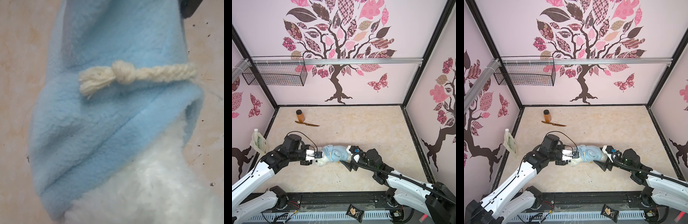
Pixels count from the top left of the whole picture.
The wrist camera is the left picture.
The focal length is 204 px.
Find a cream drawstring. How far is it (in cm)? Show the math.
Position in the image: (137, 75)
Endpoints: (79, 82), (192, 63)
Size in the image = sqrt((192 - 79)^2 + (82 - 63)^2) = 115 px
Physical size: about 5.0 cm
Distance = focal length * physical size / size in the image = 204 * 5.0 / 115 = 8.9 cm
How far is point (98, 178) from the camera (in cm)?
8.5
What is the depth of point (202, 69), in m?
0.25
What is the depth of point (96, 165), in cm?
8.6
